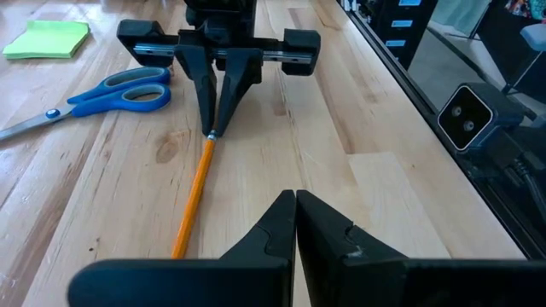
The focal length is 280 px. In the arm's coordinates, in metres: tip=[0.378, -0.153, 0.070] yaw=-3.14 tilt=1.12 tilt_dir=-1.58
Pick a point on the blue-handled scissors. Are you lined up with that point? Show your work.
Blue-handled scissors: pixel (133, 83)
Going straight down, the gripper lands at: (287, 282)
Gap right in the image ≈ -0.156 m
Gap up in the image ≈ 0.190 m
Image right, in the arm's axes = (cos(yaw), sin(yaw)) = (cos(-3.14), sin(-3.14)) = (-1.000, -0.002)
Image up, in the arm's axes = (-sin(yaw), cos(yaw)) = (0.002, -1.000)
Move = gap right × image right + gap up × image up = -0.156 × (-1.000, -0.002) + 0.190 × (0.002, -1.000) = (0.156, -0.190) m
Target = tip + move = (0.378, -0.153) + (0.156, -0.190) = (0.534, -0.343) m
Length of the move = √(0.156² + (-0.190)²) = 0.246 m
Lined up (within 0.02 m)? 0.246 ≥ 0.02, so no
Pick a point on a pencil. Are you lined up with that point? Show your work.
Pencil: pixel (190, 210)
Going straight down, the gripper lands at: (287, 282)
Gap right in the image ≈ -0.068 m
Gap up in the image ≈ 0.048 m
Image right, in the arm's axes = (cos(yaw), sin(yaw)) = (cos(-3.14), sin(-3.14)) = (-1.000, -0.002)
Image up, in the arm's axes = (-sin(yaw), cos(yaw)) = (0.002, -1.000)
Move = gap right × image right + gap up × image up = -0.068 × (-1.000, -0.002) + 0.048 × (0.002, -1.000) = (0.068, -0.048) m
Target = tip + move = (0.378, -0.153) + (0.068, -0.048) = (0.446, -0.201) m
Length of the move = √(0.068² + (-0.048)²) = 0.083 m
Lined up (within 0.02 m)? 0.083 ≥ 0.02, so no
